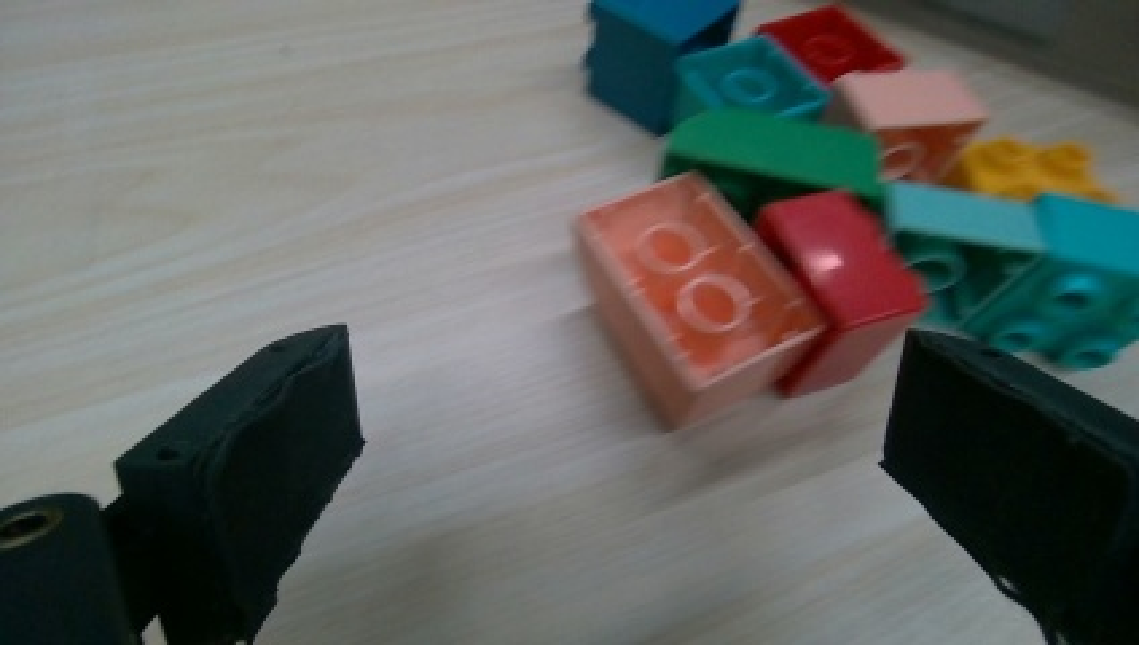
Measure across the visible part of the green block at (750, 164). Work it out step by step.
Actual span ≈ 4.7 cm
Edges: (668, 148), (879, 190)
Span in the image = sqrt((879 - 668)^2 + (190 - 148)^2) = 215 px
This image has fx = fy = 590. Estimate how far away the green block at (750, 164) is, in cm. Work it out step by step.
Depth = focal length * actual span / span in the image = 590 * 4.7 / 215 = 12.9 cm
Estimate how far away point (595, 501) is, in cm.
12.1
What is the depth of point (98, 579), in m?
0.050
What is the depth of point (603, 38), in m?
0.168
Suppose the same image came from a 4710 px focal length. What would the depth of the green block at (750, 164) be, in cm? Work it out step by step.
Depth = focal length * actual span / span in the image = 4710 * 4.7 / 215 = 103.0 cm
